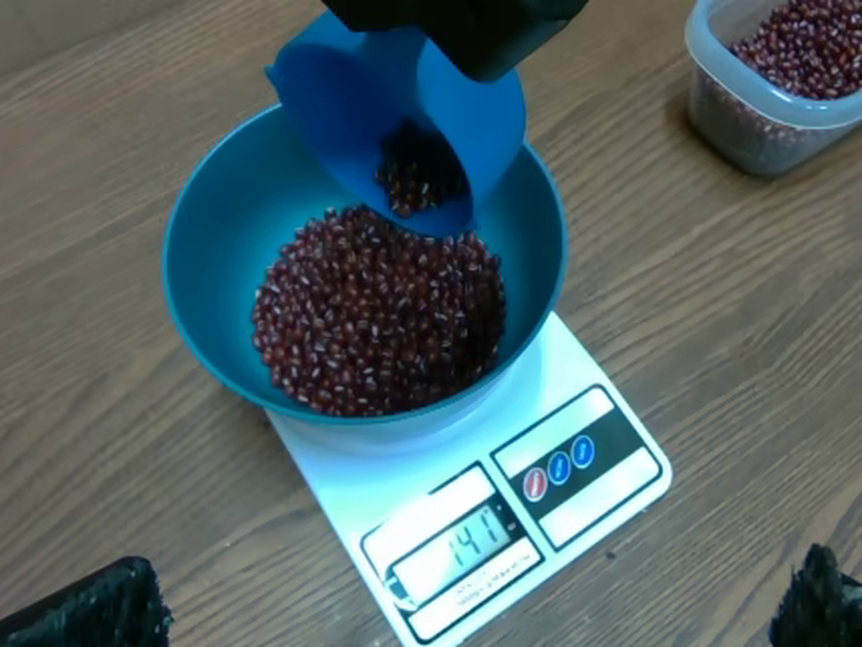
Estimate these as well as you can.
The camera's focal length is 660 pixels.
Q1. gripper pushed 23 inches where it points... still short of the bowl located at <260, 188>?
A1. no

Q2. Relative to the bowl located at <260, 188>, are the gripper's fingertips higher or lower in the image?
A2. In the image, the gripper's fingertips appear lower than the bowl located at <260, 188>.

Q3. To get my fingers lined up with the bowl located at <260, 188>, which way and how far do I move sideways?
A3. Looks like 4.2 inches to the left.

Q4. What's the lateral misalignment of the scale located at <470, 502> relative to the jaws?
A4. Close to 0.2 inches to the left.

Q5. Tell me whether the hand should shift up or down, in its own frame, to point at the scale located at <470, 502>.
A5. Move down.

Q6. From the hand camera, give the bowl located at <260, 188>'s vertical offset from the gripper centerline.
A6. Estimate: 0.4 inches up.

